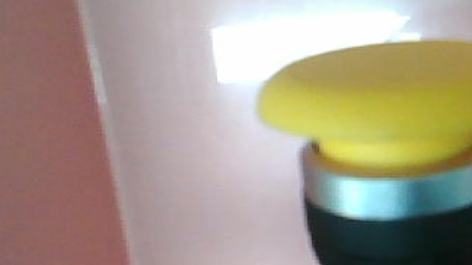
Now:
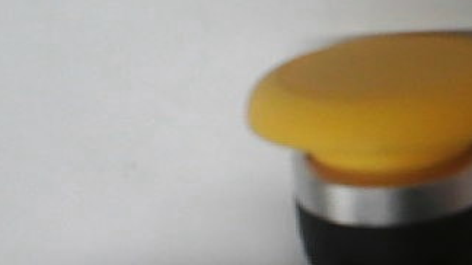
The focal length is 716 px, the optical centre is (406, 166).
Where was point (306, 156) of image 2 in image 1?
moved
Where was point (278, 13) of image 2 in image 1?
out of view
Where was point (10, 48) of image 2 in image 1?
out of view
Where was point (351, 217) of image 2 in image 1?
moved
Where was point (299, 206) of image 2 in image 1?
moved
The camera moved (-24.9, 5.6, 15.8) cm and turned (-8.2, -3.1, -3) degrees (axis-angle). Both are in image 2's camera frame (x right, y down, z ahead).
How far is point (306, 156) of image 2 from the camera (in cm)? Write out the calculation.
Same point in image 1: it moved, so can't triangulate
Estimated depth ≈ 9.2 cm
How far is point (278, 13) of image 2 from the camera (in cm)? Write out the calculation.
Same point in image 1: out of view, so can't triangulate
Estimated depth ≈ 11.5 cm
